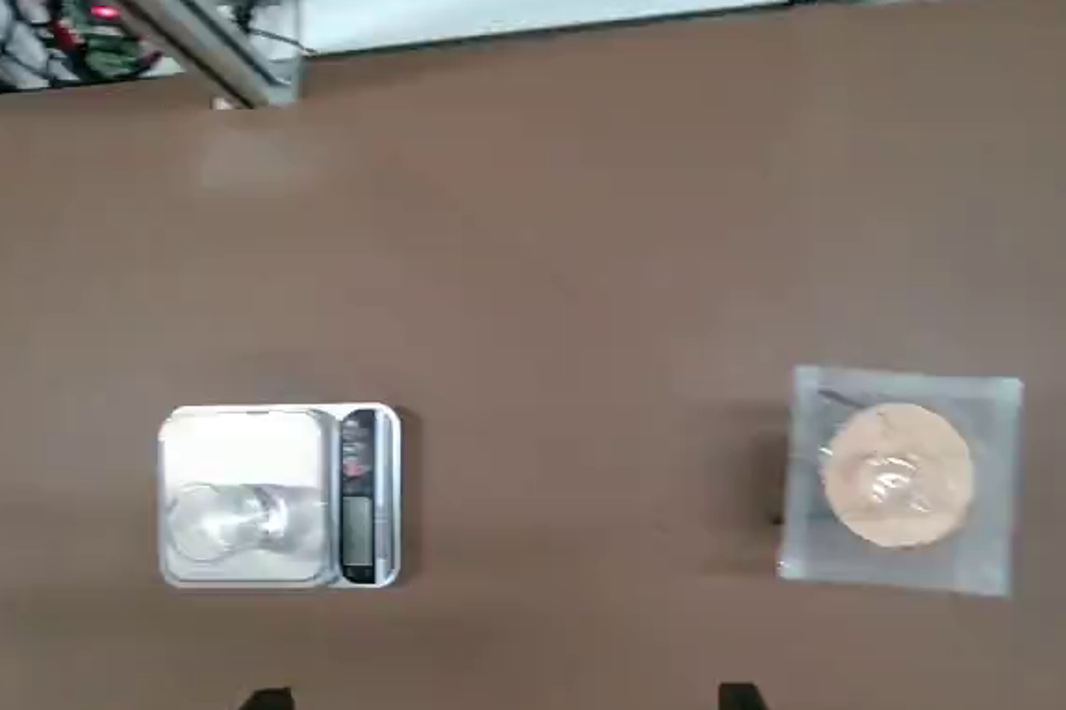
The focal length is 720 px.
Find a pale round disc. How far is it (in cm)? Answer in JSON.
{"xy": [898, 471], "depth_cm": 40.8}
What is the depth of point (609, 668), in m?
0.561
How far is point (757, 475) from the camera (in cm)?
54.6
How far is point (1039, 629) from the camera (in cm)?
51.3
